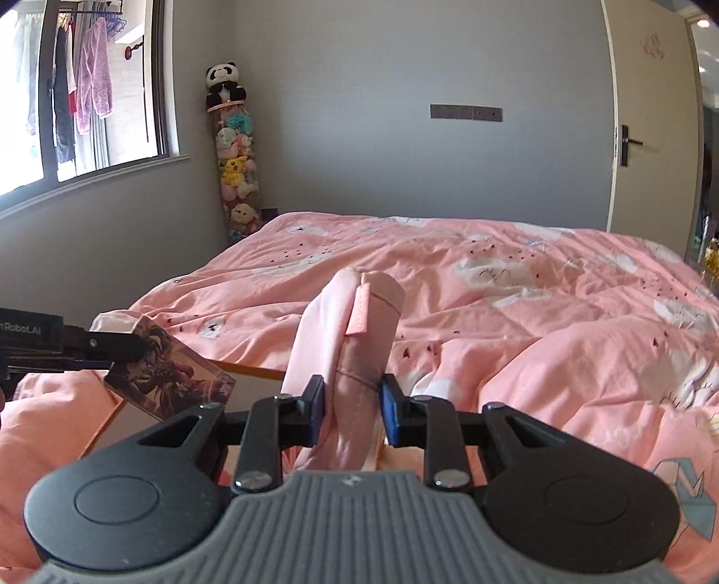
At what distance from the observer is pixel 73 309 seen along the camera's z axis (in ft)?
3.753

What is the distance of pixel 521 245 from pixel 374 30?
1.685 metres

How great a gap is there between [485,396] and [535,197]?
181.7 cm

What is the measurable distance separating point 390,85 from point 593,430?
2.075m

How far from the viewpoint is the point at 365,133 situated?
6.272ft

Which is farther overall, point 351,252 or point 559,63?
point 559,63

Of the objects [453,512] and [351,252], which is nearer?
[453,512]

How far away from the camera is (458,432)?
0.251 ft

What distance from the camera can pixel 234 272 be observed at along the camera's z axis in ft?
2.844

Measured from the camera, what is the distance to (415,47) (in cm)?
157.9

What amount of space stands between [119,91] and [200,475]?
3.138 meters

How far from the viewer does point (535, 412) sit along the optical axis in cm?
31.8

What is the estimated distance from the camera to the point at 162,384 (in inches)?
7.25

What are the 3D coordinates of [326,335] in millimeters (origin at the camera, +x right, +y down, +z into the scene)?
(-12, 14, 144)

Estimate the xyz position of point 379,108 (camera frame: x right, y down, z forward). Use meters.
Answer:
(0.152, -1.189, 1.821)

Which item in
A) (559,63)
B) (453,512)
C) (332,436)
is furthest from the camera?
(559,63)

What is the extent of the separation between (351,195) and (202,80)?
1331 millimetres

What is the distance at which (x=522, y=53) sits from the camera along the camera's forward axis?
4.545 feet

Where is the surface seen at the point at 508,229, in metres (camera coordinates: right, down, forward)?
(0.558, -0.266, 1.111)

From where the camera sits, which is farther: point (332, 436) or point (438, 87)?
point (438, 87)

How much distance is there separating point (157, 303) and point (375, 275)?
0.776 m

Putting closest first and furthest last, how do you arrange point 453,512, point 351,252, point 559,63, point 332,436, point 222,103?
point 453,512, point 332,436, point 351,252, point 559,63, point 222,103

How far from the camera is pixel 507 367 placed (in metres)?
0.415
